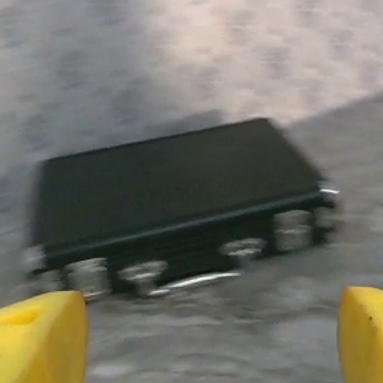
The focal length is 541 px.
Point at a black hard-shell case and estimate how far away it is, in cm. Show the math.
Position in the image: (175, 198)
Edges: (27, 242), (330, 183)
Size in pixels = √((330 − 27)² + (242 − 183)²) = 309 px
True size ≈ 28.5 cm
Depth = focal length × true size / size in pixels = 541 × 28.5 / 309 = 49.9 cm
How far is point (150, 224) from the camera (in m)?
0.486
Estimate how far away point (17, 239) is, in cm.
60.6
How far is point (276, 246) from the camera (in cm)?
51.6
